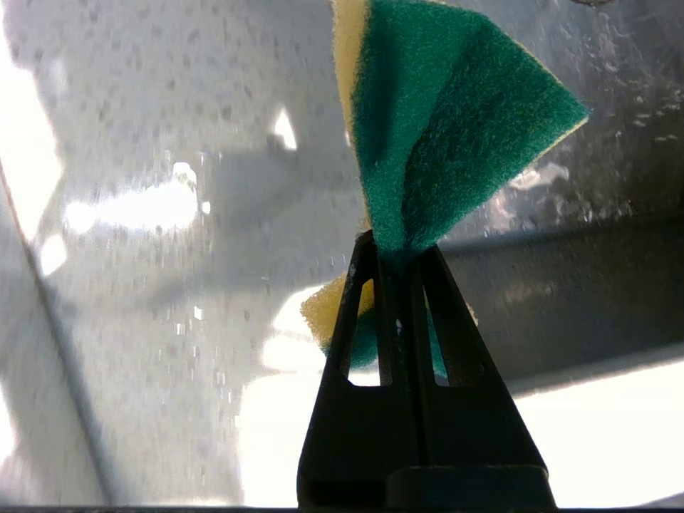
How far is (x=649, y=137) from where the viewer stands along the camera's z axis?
0.456m

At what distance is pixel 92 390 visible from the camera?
0.191 meters

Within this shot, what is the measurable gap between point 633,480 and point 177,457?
26.6 centimetres

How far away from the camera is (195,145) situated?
0.173 meters

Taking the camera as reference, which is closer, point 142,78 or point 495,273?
point 142,78

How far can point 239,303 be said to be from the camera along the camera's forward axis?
19.3 centimetres

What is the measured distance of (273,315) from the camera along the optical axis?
19.8cm

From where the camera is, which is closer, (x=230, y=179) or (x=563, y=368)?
(x=230, y=179)

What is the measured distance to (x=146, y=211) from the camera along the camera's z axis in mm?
176

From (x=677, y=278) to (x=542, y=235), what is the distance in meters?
0.125

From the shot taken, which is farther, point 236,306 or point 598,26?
point 598,26

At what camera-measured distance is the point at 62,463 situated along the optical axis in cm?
17.2

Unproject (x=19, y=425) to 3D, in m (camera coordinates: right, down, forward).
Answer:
(-0.104, 0.055, 0.150)

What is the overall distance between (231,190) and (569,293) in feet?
0.912

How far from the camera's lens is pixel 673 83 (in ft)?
1.467

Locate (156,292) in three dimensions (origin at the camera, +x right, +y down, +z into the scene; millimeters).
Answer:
(-74, 14, 185)

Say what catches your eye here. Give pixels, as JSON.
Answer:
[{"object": "sponge", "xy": [444, 121]}]

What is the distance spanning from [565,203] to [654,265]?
0.104 m
